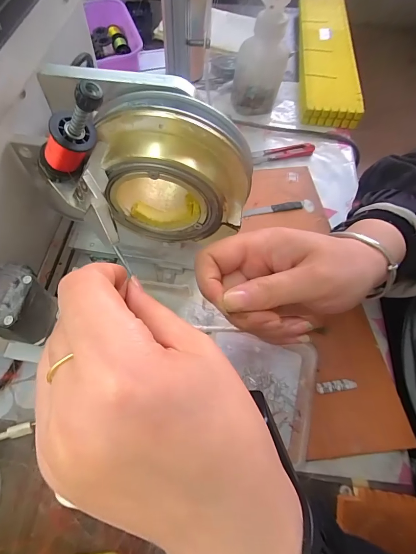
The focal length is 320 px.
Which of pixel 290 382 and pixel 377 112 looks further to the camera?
pixel 377 112

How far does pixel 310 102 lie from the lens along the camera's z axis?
451 millimetres

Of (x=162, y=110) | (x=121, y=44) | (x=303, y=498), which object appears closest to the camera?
(x=303, y=498)

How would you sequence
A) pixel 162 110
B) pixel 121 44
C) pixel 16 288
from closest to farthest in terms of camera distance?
pixel 162 110, pixel 16 288, pixel 121 44

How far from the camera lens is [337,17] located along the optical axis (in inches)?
21.97

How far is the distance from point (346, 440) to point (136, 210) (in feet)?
0.86

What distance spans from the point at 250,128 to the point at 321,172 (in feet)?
0.39

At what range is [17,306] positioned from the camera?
0.728 ft

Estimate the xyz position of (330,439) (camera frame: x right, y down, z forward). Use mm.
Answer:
(103, 137, 303)

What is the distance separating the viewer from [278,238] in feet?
0.70

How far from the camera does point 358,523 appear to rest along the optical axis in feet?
0.89

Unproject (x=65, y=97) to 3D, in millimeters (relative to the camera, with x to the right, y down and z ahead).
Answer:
(-93, -118, 192)

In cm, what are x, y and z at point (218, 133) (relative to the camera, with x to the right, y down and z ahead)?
(0.6, -8.5, 18.3)

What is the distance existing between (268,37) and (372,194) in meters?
0.25

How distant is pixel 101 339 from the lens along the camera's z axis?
0.350 feet

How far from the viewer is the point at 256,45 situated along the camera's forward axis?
396 mm

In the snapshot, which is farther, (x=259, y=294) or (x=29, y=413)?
(x=29, y=413)

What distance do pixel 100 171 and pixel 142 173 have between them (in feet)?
0.09

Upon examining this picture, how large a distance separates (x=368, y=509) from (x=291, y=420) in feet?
0.25

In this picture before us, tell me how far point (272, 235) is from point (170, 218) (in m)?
0.08

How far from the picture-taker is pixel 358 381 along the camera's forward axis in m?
0.32

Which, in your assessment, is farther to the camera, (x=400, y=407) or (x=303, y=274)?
(x=400, y=407)

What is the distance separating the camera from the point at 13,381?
0.30 m
